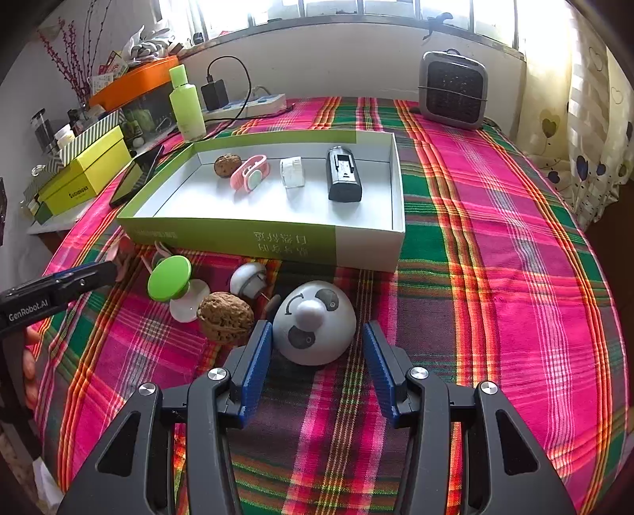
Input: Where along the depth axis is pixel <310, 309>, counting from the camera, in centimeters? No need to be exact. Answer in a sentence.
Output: The z-distance from the camera to pixel <310, 309> is 10 centimeters.
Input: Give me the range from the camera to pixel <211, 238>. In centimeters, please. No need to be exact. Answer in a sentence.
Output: Seen from the camera, pixel <211, 238> lies at a depth of 16 centimeters.
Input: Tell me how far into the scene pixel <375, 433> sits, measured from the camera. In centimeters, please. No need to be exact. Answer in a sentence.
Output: Pixel <375, 433> is at a depth of 9 centimeters.
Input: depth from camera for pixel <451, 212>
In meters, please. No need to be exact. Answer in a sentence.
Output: Seen from the camera, pixel <451, 212> lies at a depth of 0.18 meters.
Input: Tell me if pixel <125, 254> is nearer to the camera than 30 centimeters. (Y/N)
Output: Y
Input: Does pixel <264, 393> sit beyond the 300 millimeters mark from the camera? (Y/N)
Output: N
